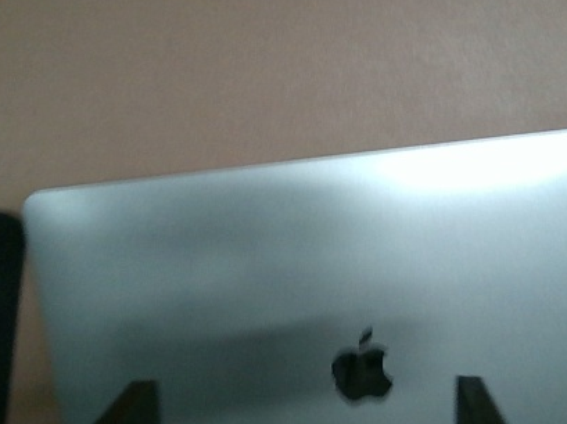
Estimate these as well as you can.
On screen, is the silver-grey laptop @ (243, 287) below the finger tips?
no
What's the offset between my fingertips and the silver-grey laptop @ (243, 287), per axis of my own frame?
left by 4.0 centimeters; up by 0.5 centimeters; forward by 10.3 centimeters
